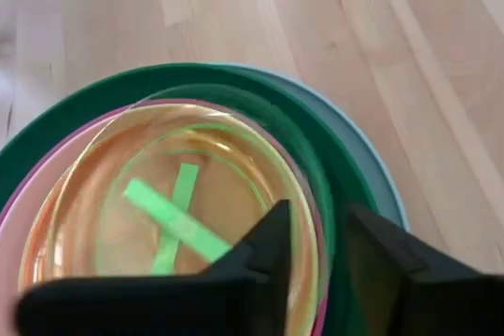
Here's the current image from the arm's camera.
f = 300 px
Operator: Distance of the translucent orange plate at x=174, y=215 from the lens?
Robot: Around 173 mm
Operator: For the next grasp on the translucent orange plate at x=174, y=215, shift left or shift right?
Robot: Left
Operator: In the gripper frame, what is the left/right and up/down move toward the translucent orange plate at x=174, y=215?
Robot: 75 mm to the left, 30 mm down
